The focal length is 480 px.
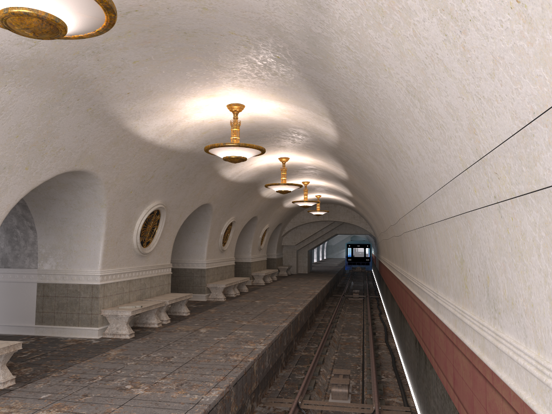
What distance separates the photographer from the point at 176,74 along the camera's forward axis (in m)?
6.34

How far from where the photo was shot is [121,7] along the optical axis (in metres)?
4.61

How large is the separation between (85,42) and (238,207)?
37.0ft

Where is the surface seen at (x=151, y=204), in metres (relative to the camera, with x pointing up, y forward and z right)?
(0.06, 10.16, -2.64)

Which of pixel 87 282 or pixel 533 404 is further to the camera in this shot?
pixel 87 282

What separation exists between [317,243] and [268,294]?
1268 cm

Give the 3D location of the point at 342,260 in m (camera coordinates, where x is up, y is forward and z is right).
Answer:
(-6.17, 55.53, 7.73)

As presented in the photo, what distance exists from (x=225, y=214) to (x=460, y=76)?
13.3m

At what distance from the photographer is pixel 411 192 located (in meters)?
5.55

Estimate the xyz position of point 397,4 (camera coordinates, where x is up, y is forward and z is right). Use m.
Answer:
(1.04, 2.46, 0.62)

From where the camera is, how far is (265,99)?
7.40m

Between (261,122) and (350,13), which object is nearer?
(350,13)

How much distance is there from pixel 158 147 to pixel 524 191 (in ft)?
24.4

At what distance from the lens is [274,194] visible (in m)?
18.3

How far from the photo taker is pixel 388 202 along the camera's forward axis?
9027 mm

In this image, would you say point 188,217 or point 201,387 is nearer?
point 201,387

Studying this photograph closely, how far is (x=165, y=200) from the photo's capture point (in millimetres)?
10695

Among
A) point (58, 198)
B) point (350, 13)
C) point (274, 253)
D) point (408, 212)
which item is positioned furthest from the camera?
point (274, 253)

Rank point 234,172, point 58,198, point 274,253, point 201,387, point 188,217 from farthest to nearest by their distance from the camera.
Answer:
1. point 274,253
2. point 188,217
3. point 234,172
4. point 58,198
5. point 201,387

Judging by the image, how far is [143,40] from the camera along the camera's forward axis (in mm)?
5306

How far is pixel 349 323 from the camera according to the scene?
1769 cm

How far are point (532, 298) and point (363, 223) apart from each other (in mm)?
24318

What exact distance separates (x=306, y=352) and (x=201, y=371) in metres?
6.19
